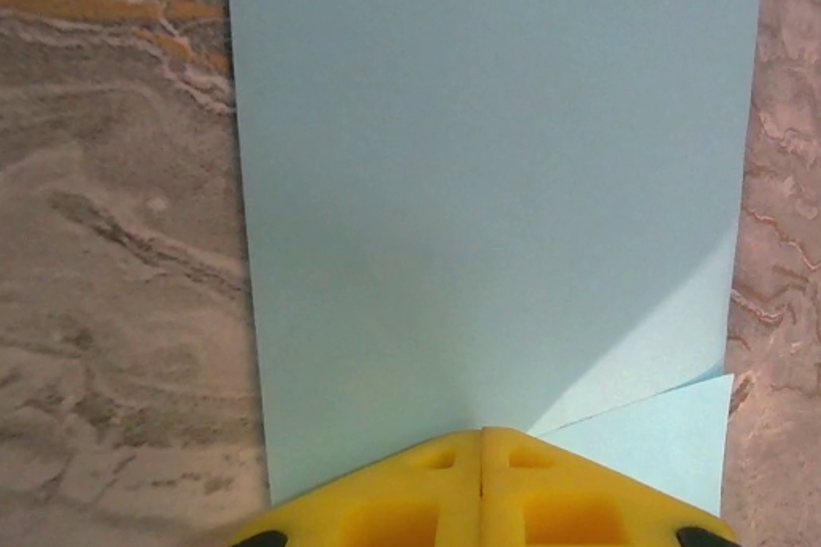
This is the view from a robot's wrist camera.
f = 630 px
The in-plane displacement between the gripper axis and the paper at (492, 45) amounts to 0.2 cm to the right and 5.7 cm up.
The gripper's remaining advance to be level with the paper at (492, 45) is 2.3 cm.
